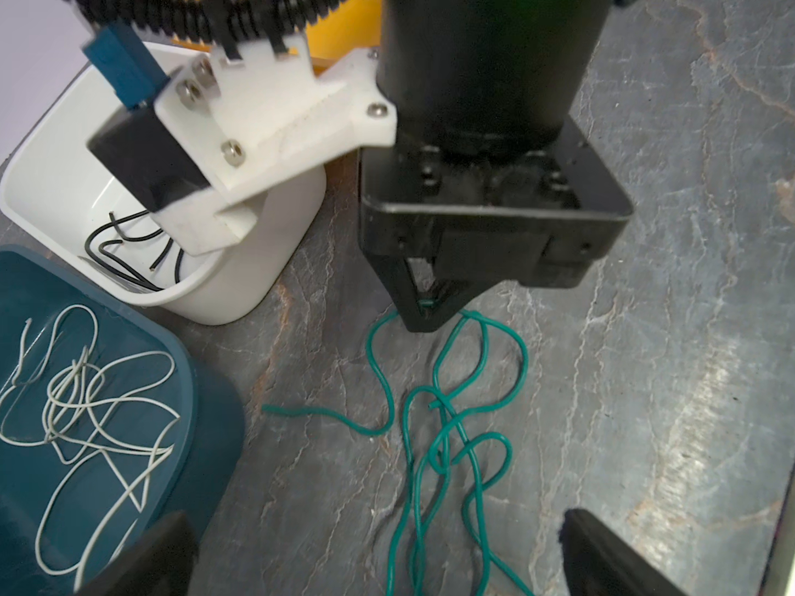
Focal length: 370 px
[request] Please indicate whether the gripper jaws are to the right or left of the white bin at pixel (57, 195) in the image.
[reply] Right
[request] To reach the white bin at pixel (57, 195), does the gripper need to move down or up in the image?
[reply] Up
